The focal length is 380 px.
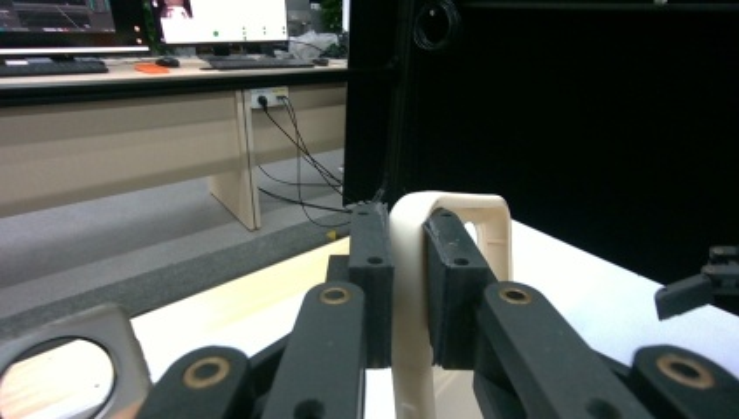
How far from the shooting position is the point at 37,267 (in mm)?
1522

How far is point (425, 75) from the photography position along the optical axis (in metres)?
1.407

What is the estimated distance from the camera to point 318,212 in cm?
200.4

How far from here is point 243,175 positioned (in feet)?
5.583

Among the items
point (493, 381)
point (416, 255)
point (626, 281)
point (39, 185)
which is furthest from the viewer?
point (39, 185)

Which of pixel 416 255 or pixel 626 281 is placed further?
pixel 626 281

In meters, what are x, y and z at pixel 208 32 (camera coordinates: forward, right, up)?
(1.665, -0.713, 0.788)

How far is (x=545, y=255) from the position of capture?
0.548m

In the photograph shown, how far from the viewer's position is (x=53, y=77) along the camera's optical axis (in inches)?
46.47

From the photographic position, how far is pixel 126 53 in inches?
60.45

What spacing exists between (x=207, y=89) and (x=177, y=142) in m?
0.505

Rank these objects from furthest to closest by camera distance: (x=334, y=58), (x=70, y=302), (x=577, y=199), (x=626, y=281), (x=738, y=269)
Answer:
(x=334, y=58) → (x=70, y=302) → (x=577, y=199) → (x=626, y=281) → (x=738, y=269)

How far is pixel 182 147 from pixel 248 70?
0.400m

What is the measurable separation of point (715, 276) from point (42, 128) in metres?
1.625

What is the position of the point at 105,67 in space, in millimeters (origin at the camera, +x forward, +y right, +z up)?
(1356, -956, 517)

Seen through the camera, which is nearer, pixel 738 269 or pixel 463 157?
pixel 738 269

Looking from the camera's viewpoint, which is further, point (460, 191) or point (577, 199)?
point (460, 191)

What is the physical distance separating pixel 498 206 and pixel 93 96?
105.8 cm

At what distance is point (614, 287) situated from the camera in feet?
1.605

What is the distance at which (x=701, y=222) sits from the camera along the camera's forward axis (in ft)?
2.933

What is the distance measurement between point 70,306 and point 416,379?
1.674 metres

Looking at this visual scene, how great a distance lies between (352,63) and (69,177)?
1.068 m

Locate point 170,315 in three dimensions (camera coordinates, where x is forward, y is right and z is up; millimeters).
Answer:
(444, -235, -125)
